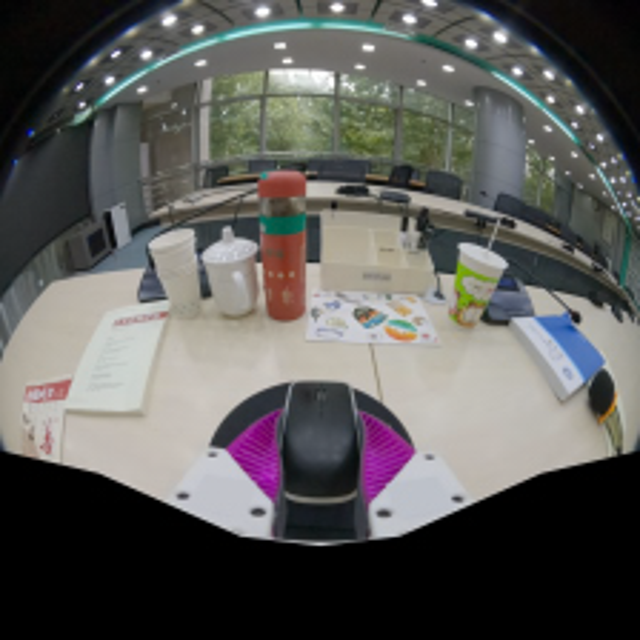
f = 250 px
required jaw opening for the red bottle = 0.059 meters
